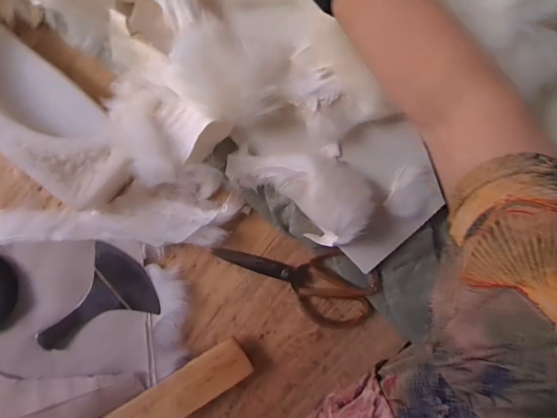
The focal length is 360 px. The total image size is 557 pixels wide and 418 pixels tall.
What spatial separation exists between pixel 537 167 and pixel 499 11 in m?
0.211

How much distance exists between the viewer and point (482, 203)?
204mm

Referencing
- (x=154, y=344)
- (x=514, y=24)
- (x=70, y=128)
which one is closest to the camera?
(x=514, y=24)

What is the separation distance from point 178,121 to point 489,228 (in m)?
0.291

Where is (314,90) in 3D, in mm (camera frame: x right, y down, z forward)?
(36, -119, 366)

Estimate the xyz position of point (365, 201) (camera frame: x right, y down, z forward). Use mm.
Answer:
(92, -8, 381)

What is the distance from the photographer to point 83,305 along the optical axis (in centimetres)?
40.9

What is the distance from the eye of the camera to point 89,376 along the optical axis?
40.4 cm

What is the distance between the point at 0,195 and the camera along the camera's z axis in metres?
0.411

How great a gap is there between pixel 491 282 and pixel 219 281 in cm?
32.0

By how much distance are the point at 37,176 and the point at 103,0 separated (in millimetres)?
180

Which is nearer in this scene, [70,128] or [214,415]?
[70,128]

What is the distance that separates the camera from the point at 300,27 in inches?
14.62

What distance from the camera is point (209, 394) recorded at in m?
0.428

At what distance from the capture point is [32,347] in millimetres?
406

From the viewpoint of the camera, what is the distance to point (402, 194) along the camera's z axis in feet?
1.360

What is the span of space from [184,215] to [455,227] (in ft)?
0.942

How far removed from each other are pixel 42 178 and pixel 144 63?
15.3cm

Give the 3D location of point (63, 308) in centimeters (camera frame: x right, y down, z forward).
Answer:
(-24.2, 11.2, 41.0)

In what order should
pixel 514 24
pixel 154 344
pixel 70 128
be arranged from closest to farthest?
pixel 514 24 → pixel 70 128 → pixel 154 344

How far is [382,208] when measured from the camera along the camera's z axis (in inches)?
16.45

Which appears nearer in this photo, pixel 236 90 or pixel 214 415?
pixel 236 90
